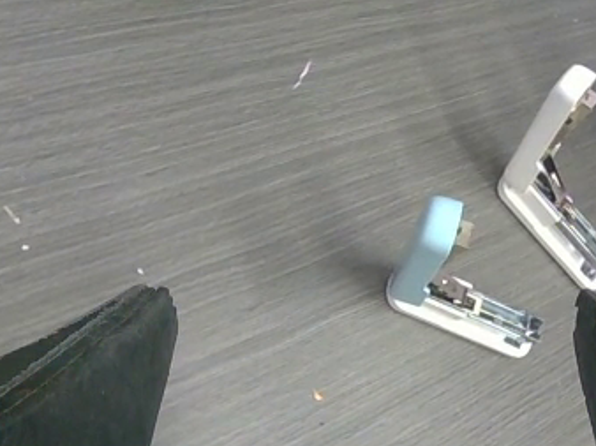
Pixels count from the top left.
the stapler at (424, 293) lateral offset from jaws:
right 1.0 inches
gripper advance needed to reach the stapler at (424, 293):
5.2 inches
